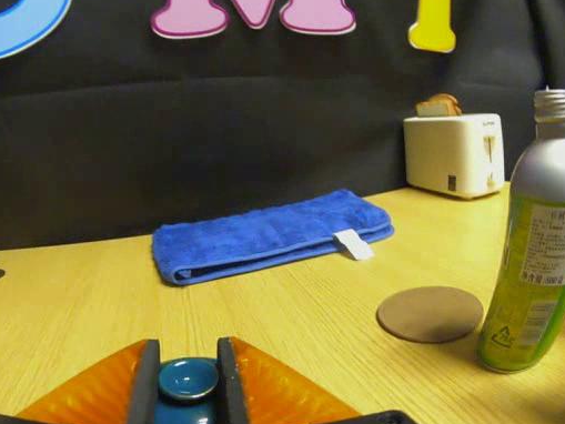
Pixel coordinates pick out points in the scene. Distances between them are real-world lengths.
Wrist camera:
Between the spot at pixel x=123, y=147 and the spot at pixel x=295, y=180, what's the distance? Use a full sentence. Measured in 3D, the distance from the spot at pixel x=123, y=147 to the spot at pixel x=295, y=180 is 282 mm.
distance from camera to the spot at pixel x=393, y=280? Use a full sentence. Looking through the camera, the spot at pixel x=393, y=280 is about 337 mm away.
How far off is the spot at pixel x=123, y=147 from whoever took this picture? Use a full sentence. The distance from the camera to the spot at pixel x=123, y=147 is 464 mm.
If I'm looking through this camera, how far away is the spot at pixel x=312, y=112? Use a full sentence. The depth of the spot at pixel x=312, y=112 is 553 mm.
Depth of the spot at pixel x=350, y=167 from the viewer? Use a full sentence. The photo places the spot at pixel x=350, y=167 at a depth of 623 mm.
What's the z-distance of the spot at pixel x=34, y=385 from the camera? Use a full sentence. The camera sees the spot at pixel x=34, y=385 at a depth of 177 mm.
